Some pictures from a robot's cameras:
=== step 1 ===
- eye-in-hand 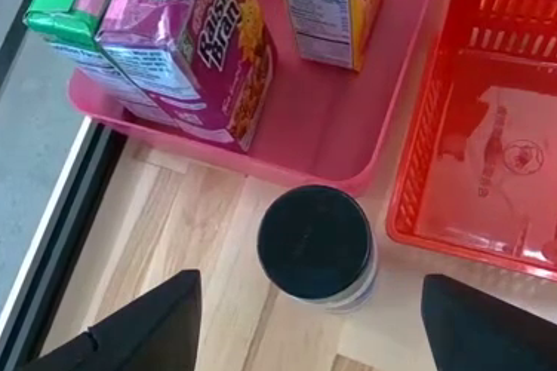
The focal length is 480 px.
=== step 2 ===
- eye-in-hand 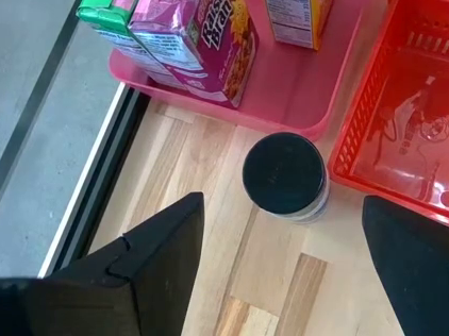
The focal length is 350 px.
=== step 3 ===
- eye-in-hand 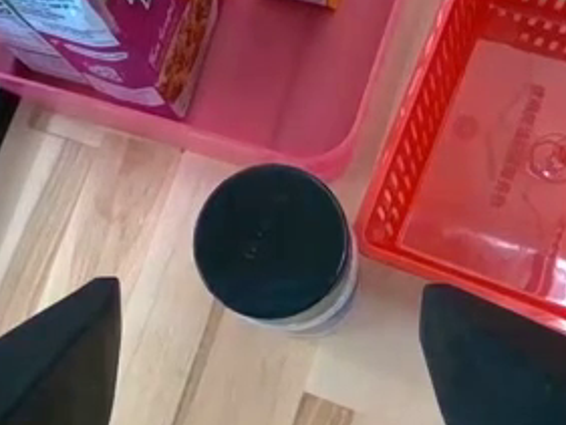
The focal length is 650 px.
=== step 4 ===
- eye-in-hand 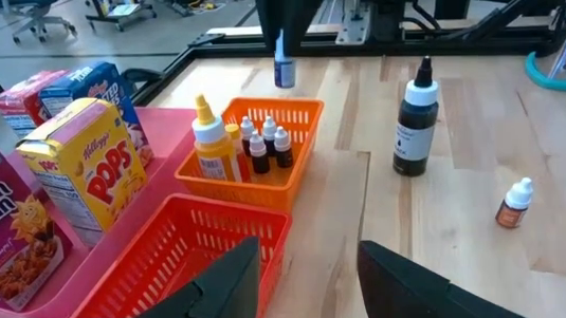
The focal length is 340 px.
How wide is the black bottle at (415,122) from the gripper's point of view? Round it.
3 centimeters
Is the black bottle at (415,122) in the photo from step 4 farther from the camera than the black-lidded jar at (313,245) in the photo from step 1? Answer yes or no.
Yes
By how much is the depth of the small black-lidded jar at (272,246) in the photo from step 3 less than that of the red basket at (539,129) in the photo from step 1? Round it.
10 centimeters
